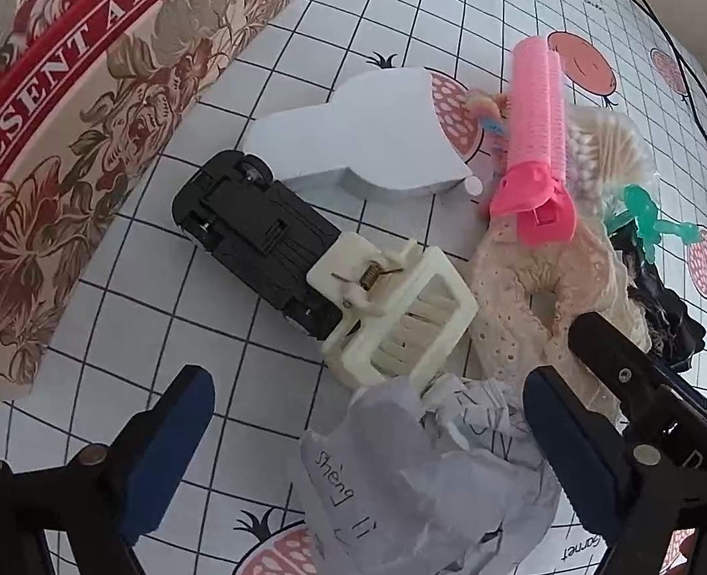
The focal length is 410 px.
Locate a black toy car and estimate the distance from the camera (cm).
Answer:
(256,234), 12.5 cm

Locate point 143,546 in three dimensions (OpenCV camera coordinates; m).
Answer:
(-0.082, 0.102, 0.119)

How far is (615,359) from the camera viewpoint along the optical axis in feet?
0.41

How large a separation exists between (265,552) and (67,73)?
0.553 feet

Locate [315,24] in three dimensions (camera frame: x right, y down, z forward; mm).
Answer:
(-21, -135, 178)

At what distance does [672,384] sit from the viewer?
0.10 metres

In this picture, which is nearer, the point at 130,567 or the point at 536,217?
the point at 130,567

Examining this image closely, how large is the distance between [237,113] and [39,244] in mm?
101

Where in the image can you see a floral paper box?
[4,102]

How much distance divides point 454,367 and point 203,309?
102 mm

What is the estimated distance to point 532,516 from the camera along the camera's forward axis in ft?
0.33

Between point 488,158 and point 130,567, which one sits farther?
point 488,158

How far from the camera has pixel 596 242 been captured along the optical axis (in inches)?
5.75

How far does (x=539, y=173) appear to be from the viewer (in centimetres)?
13.8

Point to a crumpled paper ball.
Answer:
[427, 505]

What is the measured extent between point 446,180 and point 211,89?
111 mm

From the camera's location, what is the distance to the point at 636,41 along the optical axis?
0.27 metres

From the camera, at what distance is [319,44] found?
6.95 inches

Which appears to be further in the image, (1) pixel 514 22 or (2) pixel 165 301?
(1) pixel 514 22

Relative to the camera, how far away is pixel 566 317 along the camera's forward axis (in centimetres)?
14.9
